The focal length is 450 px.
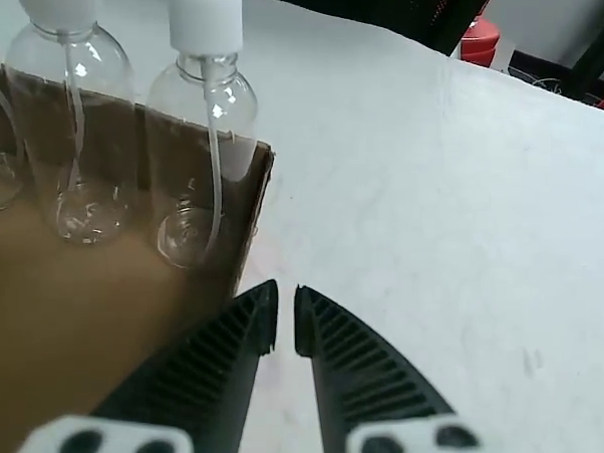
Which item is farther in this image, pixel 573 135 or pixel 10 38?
pixel 573 135

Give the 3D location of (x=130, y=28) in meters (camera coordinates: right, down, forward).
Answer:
(-0.126, -0.146, 0.335)

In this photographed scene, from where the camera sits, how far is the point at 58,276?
20.7 cm

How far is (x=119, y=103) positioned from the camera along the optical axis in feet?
0.577

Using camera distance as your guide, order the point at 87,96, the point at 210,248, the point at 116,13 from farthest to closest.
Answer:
the point at 116,13
the point at 210,248
the point at 87,96

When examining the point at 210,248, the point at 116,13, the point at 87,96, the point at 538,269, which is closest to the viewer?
the point at 87,96

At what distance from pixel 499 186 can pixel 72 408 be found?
0.287m

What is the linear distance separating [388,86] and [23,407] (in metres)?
0.317

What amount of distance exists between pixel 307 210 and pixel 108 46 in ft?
0.456

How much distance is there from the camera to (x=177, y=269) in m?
0.223

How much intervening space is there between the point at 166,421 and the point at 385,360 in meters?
0.049

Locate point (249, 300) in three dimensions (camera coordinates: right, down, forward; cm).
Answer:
(-1.5, 2.1, 12.8)

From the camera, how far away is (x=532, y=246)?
11.51 inches

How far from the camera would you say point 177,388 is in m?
0.091

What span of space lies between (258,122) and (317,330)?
0.709 ft

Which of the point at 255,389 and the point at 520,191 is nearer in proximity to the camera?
the point at 255,389

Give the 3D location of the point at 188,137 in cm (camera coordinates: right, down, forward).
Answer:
(-4.2, -3.3, 16.7)

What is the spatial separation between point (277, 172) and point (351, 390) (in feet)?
0.660

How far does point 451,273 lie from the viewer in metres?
0.263

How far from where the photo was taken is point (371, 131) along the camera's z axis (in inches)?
12.86

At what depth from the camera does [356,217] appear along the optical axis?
27.3 cm

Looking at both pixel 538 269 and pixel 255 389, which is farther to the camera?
pixel 538 269

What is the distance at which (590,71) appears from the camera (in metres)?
1.406
